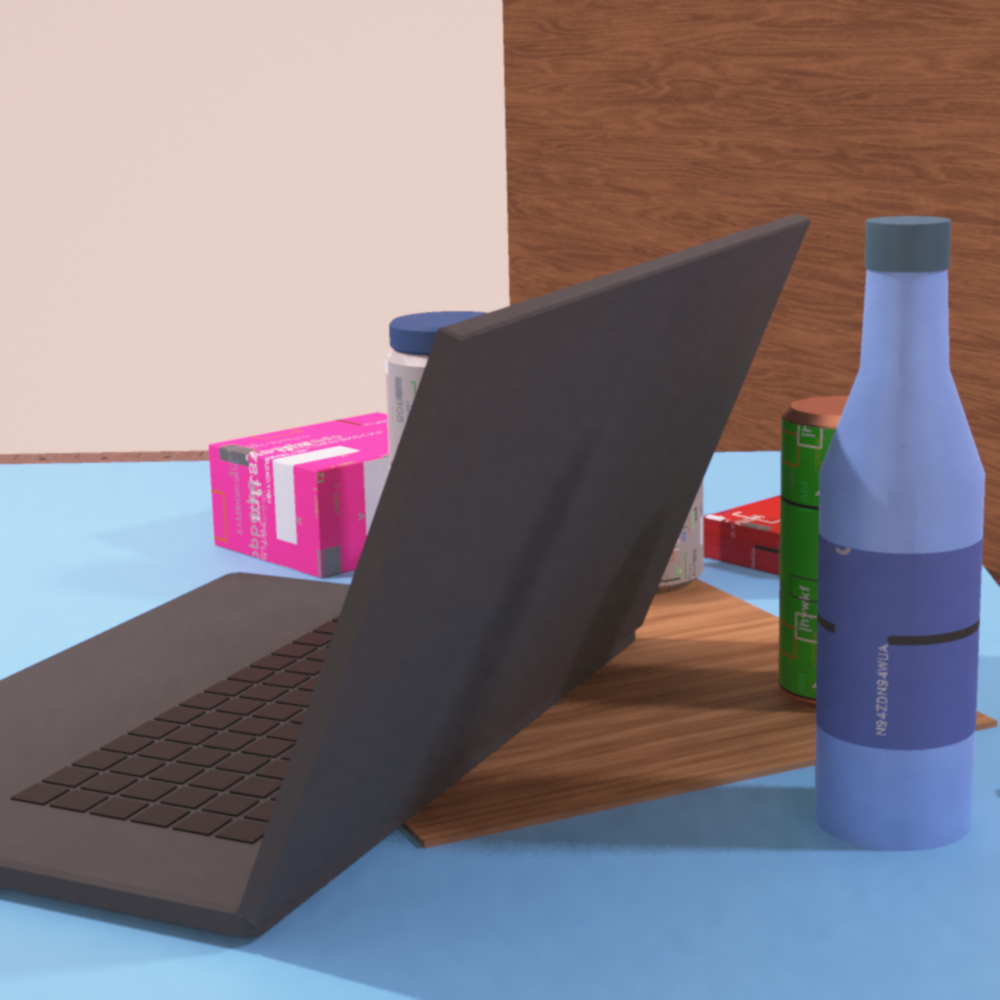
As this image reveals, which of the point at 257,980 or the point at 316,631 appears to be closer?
the point at 257,980

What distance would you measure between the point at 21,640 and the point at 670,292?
43.6 cm

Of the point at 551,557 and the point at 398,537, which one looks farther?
the point at 551,557

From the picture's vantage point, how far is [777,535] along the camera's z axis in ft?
3.496

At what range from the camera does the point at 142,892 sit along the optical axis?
663 mm

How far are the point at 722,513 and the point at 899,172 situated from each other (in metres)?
3.303

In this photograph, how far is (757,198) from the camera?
4.728 meters

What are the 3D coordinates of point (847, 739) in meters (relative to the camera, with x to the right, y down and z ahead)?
(0.130, 0.089, 0.711)

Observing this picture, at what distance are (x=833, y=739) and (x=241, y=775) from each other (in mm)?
233

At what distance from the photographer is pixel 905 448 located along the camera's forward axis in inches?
26.80

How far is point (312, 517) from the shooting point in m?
1.083

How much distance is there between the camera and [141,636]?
94.3cm

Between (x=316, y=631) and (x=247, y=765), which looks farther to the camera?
(x=316, y=631)

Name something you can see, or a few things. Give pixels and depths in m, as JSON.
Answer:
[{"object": "laptop", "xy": [432, 623], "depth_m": 0.659}]

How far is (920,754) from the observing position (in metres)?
0.703

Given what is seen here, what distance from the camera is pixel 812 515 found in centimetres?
83.0

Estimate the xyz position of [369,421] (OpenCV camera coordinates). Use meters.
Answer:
(-0.082, -0.050, 1.204)

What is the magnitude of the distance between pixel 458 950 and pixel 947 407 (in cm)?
25.8
